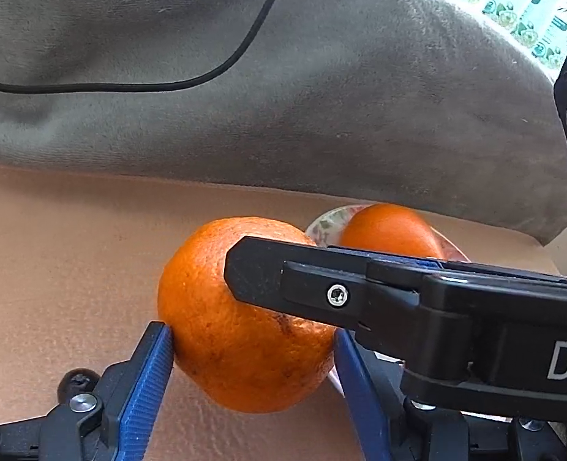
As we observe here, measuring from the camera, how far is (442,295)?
0.172ft

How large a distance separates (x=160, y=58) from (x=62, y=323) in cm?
14.5

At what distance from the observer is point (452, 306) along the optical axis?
51mm

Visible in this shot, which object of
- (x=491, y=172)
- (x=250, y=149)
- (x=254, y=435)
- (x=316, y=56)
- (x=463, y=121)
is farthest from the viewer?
(x=491, y=172)

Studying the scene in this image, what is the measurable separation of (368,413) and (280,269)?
4.3cm

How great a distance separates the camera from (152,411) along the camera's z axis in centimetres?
8.9

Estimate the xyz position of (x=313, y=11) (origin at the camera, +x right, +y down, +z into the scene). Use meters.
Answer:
(0.018, -0.118, 0.178)

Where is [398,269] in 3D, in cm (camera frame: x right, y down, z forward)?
(2.3, 0.8, 7.2)

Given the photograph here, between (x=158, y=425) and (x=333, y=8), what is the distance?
0.23 meters

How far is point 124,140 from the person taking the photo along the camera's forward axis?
0.632 ft

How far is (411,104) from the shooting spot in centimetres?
22.3

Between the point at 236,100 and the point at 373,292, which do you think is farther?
the point at 236,100

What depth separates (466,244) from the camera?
342mm

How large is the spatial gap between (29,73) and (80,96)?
0.111 feet

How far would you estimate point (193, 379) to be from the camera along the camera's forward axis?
0.390 ft

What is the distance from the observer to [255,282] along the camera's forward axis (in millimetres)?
102

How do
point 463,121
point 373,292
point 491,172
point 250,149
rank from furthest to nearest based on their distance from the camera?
point 491,172, point 463,121, point 250,149, point 373,292

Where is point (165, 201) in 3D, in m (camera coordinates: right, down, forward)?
(-0.076, -0.019, 0.233)

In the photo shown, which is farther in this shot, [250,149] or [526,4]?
[526,4]

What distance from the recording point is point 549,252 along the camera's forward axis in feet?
1.63

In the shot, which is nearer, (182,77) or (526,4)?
(182,77)

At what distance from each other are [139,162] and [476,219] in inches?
13.21

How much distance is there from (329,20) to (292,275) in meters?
0.16
